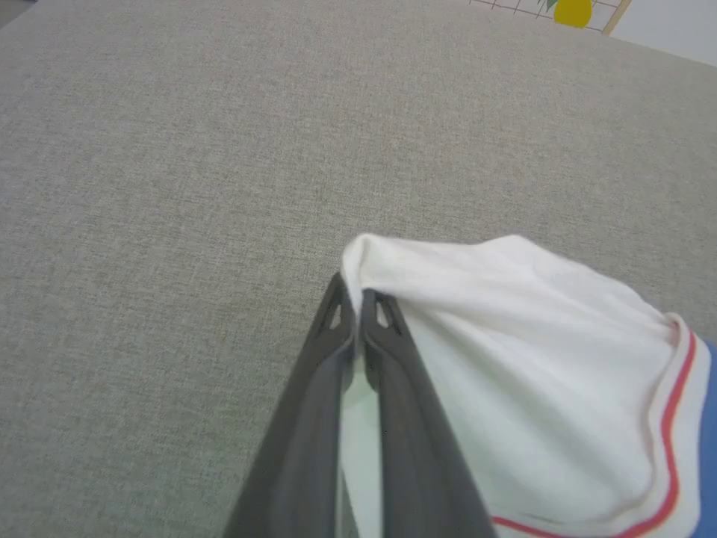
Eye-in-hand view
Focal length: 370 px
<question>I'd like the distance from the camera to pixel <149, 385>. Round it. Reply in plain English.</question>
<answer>It's roughly 0.13 m from the lens.</answer>
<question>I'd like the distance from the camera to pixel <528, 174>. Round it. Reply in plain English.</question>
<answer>It's roughly 0.21 m from the lens.</answer>
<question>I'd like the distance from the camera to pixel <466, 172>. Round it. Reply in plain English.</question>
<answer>It's roughly 0.20 m from the lens.</answer>
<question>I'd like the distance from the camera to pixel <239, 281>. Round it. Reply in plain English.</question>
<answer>It's roughly 0.15 m from the lens.</answer>
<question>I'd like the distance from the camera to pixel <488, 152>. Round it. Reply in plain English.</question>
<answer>It's roughly 0.21 m from the lens.</answer>
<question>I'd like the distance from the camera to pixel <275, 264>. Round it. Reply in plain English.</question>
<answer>It's roughly 0.16 m from the lens.</answer>
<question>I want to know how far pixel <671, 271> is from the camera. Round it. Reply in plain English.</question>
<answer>0.19 m.</answer>
